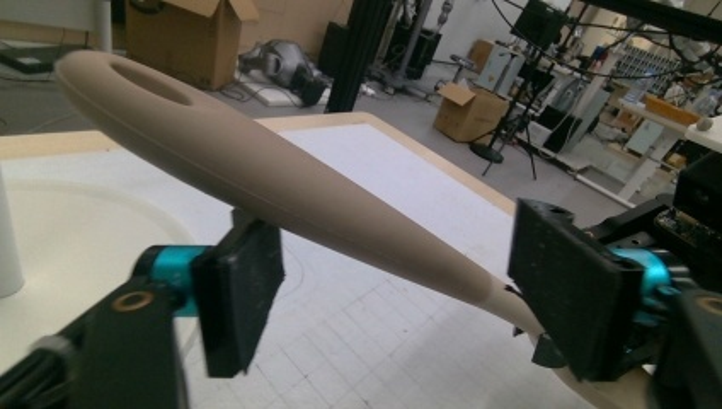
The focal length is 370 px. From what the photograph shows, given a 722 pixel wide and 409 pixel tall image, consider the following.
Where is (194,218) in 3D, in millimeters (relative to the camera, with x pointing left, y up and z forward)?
(140, -12, 310)

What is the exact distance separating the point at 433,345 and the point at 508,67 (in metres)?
3.829

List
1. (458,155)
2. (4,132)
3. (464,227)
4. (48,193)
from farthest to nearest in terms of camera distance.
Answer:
(458,155) → (4,132) → (464,227) → (48,193)

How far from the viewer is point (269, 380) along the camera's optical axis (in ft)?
0.719

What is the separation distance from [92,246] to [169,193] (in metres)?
0.093

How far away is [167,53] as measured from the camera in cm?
205.2

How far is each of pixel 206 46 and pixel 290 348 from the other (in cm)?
216.8

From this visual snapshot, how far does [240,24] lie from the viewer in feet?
7.061

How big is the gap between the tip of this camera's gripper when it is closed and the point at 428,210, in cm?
34.9

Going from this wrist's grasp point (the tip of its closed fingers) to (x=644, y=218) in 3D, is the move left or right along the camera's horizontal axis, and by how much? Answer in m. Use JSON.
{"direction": "right", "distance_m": 0.142}

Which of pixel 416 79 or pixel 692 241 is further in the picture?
pixel 416 79

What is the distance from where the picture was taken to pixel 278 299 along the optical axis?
270 millimetres

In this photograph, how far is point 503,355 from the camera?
297 millimetres

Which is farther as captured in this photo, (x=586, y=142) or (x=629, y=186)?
(x=586, y=142)

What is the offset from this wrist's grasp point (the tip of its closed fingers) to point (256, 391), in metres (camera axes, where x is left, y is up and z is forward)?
(0.070, -0.100, 0.098)

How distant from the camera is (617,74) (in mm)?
3148

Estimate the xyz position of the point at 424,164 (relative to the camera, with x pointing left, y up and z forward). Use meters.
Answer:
(-0.098, 0.061, 0.569)

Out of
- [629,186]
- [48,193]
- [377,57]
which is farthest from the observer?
[377,57]

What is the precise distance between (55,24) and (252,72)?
3.579 ft

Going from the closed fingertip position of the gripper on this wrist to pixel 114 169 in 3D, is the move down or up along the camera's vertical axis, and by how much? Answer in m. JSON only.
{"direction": "up", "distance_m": 0.039}

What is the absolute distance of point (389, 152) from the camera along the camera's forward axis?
0.566 meters

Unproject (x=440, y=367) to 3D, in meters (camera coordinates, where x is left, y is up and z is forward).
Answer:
(-0.057, -0.118, 0.267)

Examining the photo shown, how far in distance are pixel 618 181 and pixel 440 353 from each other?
3910 millimetres

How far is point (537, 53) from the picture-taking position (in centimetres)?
323.3

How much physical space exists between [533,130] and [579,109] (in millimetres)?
410

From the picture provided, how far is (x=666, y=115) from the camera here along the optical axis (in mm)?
2702

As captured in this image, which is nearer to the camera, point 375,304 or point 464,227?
point 375,304
